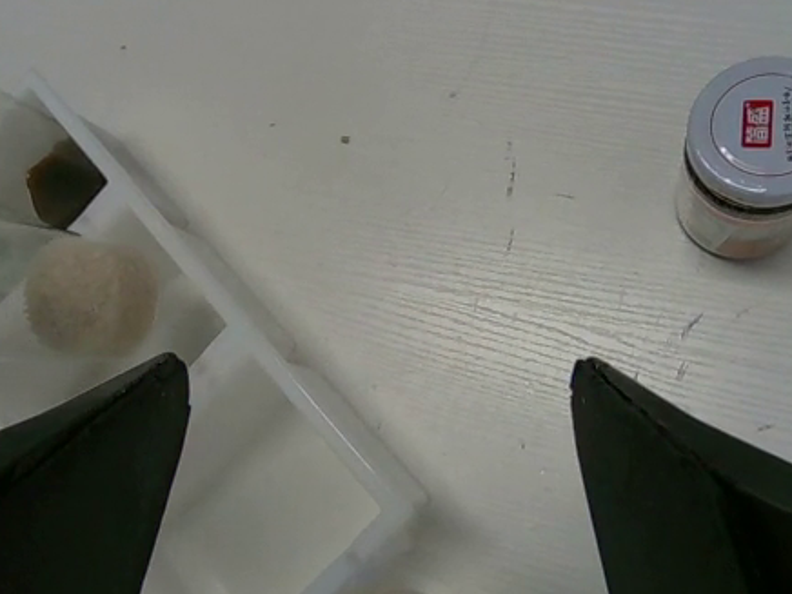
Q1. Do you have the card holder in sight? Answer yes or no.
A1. No.

Q2. white-lidded jar visible? Answer yes or no.
A2. Yes.

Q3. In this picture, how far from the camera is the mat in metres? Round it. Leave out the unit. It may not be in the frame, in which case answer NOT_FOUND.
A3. NOT_FOUND

